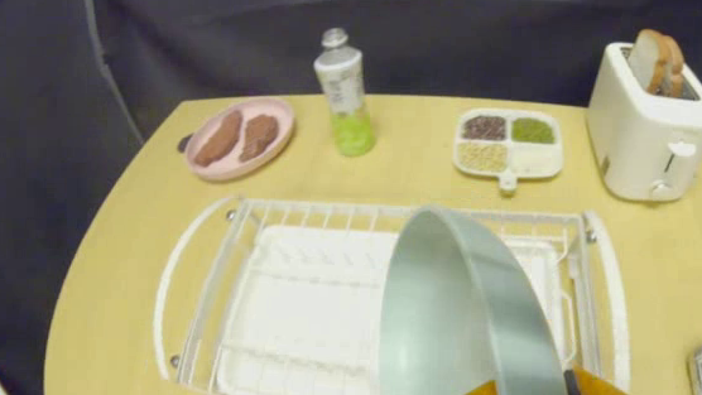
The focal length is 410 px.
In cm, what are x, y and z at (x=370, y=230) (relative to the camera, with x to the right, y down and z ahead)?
(2.5, 4.7, 51.9)

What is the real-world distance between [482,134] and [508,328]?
576mm

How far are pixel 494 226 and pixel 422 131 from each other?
0.273 m

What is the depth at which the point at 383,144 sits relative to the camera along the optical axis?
2.211ft

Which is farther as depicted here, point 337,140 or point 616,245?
point 337,140

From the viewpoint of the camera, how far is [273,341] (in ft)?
1.416

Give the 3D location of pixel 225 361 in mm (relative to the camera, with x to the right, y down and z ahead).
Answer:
(-170, 202, 426)

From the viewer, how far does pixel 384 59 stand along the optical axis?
2.571 ft

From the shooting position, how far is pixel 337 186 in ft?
1.995

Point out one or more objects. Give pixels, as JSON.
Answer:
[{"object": "grey plate", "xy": [469, 348]}, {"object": "white wire dish rack", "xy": [292, 309]}]

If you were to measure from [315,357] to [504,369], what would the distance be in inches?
13.75

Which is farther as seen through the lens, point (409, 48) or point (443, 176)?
point (409, 48)

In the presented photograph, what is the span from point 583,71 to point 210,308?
787 millimetres

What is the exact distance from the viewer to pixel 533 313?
0.362 ft

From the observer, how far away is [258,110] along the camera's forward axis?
801 mm

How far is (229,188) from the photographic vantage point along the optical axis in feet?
2.172

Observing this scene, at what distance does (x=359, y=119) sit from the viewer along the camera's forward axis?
1.983 ft

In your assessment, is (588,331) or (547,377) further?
(588,331)
